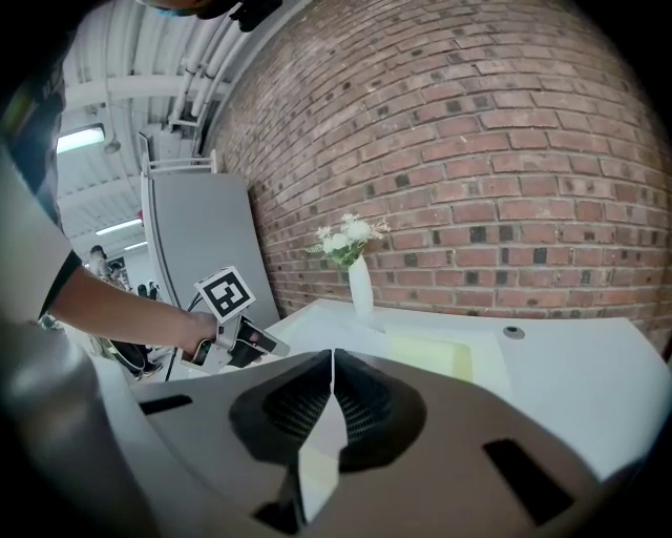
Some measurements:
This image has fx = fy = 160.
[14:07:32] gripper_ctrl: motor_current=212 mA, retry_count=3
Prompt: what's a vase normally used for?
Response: holding flowers

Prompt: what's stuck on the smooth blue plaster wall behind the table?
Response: the wall behind the table is actually reddish brick, not smooth blue plaster.

Prompt: How far away from the viewer does the spot at pixel x=431, y=354 sit?
Response: About 28.1 cm from the camera.

Prompt: distance camera the point at x=249, y=350
Response: It's roughly 22.4 cm from the lens.

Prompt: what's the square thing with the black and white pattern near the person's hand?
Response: it's a printed square marker, like the ones cameras use for tracking.

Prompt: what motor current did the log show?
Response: 212 mA

